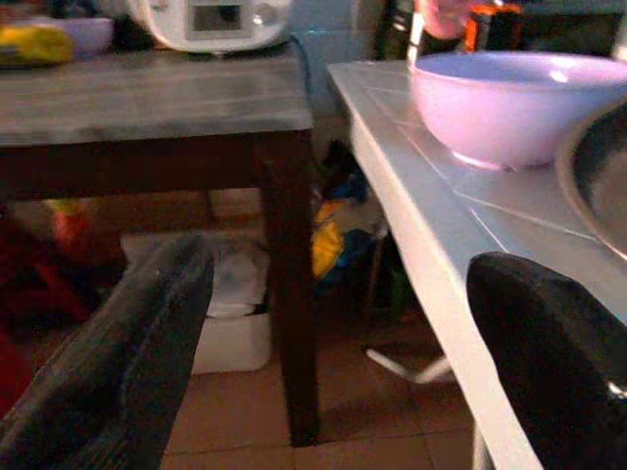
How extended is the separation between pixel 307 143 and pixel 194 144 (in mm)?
122

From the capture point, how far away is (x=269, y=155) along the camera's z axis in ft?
1.475

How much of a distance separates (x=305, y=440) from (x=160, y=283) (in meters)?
0.862

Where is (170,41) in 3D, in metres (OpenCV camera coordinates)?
(-0.263, -0.344, 0.711)

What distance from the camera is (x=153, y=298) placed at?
0.069 meters

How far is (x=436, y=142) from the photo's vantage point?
1.093 feet

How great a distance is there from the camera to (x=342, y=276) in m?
0.901

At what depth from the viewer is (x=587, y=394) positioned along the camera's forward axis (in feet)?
0.202

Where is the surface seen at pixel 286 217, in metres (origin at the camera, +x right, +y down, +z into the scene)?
(-0.040, -0.020, 0.506)

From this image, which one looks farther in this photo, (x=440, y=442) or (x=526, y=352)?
(x=440, y=442)

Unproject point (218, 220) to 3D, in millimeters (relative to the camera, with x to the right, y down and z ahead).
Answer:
(-260, -33, 1047)

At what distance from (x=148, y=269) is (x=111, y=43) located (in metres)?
0.975

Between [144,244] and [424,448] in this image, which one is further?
[144,244]

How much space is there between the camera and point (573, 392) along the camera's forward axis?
0.064 meters

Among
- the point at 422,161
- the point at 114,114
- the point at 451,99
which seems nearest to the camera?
the point at 451,99

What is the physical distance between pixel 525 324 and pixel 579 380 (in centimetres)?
1.5

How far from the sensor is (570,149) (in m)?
0.197

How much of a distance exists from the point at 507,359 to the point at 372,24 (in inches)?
40.74

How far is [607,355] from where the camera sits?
0.060 metres

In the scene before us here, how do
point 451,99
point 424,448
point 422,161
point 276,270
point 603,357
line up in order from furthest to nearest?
1. point 424,448
2. point 276,270
3. point 422,161
4. point 451,99
5. point 603,357

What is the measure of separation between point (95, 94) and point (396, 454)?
84.0 cm

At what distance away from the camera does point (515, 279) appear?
0.082 metres

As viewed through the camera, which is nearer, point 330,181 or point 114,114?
point 114,114
